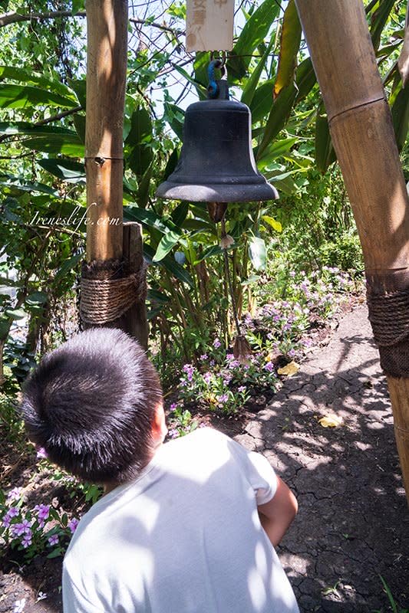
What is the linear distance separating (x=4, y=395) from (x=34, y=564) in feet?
4.41

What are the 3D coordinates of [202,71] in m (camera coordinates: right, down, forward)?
(-0.01, -1.15, 2.58)

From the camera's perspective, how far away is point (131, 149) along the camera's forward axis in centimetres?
251

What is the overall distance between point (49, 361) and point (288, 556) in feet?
4.39

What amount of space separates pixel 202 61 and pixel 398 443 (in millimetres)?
2124

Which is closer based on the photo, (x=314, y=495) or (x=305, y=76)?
(x=305, y=76)

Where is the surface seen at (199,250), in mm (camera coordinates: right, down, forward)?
(-33, -341, 3232)

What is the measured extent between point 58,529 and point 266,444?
0.97m

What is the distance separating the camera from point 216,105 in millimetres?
1485

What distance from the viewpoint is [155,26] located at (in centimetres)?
317

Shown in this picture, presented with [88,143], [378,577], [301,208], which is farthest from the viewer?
[301,208]

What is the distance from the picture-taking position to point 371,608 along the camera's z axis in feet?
5.19

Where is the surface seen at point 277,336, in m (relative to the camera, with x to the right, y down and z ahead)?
(0.49, 0.20, 3.51)

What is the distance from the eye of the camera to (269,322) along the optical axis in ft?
11.7

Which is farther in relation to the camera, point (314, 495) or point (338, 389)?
point (338, 389)

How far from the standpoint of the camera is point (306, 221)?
15.8 ft

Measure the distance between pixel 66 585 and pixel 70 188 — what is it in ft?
8.08

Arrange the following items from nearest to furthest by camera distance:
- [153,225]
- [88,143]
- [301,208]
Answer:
[88,143], [153,225], [301,208]

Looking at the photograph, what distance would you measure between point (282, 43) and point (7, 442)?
2.31 m

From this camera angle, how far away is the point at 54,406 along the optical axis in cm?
79

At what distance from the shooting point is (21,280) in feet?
9.61

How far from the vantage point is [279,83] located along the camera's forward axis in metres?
1.53
